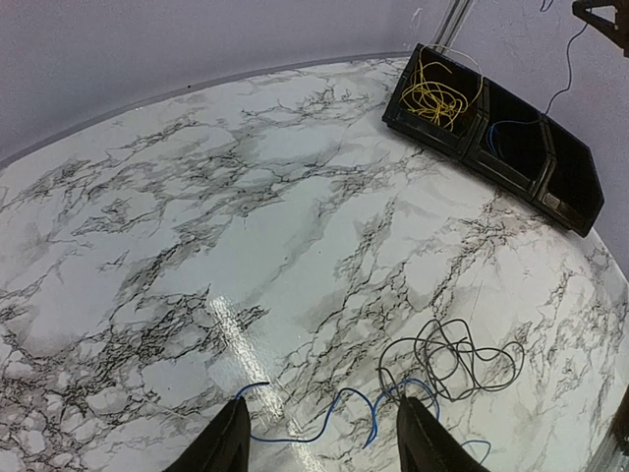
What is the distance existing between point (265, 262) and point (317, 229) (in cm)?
6.5

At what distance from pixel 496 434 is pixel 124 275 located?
1.299 feet

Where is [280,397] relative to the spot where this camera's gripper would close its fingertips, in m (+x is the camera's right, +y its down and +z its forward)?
(-0.034, 0.075, 0.160)

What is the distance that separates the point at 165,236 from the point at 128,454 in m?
0.20

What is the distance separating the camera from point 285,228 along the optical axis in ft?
1.09

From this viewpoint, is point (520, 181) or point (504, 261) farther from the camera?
point (520, 181)

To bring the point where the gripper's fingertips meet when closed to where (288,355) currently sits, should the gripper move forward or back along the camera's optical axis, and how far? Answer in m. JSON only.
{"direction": "forward", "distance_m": 0.179}

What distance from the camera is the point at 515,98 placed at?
44.7cm

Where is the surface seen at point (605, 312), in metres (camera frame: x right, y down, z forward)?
(0.439, 0.107, 0.373)

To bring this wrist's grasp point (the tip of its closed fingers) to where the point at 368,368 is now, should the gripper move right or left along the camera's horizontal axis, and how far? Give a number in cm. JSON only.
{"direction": "right", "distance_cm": 4.1}

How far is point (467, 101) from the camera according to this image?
0.47 m

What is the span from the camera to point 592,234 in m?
0.45

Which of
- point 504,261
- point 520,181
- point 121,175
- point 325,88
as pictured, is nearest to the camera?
point 121,175

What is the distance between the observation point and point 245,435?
0.09 meters

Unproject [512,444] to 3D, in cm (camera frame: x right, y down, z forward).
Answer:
(19.9, 21.0, 26.1)

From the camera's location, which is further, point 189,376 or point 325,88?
point 325,88

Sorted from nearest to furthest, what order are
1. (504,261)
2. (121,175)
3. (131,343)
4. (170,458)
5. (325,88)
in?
1. (170,458)
2. (131,343)
3. (121,175)
4. (504,261)
5. (325,88)

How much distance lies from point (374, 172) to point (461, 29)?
1.597ft

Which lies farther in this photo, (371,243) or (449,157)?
(449,157)

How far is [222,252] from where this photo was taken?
1.001 feet

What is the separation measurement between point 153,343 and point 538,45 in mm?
748

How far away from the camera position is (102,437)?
0.20 m

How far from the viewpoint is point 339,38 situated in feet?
1.65

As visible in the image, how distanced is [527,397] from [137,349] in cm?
39.4

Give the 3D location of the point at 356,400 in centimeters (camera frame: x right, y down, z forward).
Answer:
(3.1, 13.6, 26.3)

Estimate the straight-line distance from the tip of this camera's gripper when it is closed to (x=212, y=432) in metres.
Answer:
0.04

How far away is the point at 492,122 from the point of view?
500 millimetres
